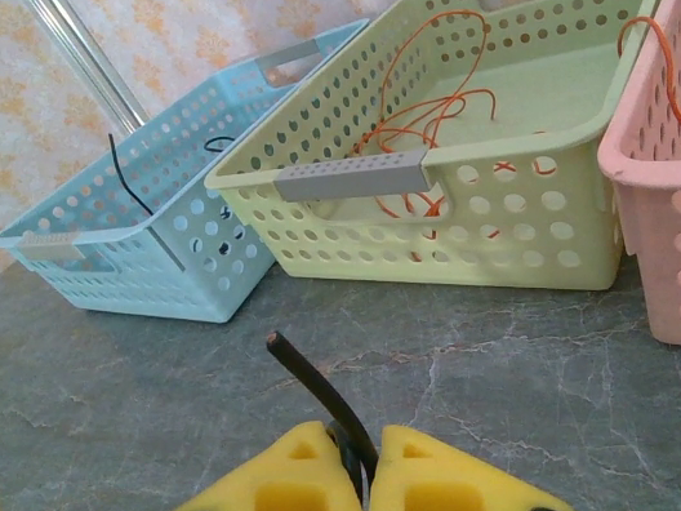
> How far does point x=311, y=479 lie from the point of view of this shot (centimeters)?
7.2cm
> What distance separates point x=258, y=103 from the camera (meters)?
0.547m
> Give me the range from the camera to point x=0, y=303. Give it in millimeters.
535mm
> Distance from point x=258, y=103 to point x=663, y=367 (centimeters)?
47.2cm
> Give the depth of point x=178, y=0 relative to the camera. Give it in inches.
23.2in
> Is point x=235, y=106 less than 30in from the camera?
yes
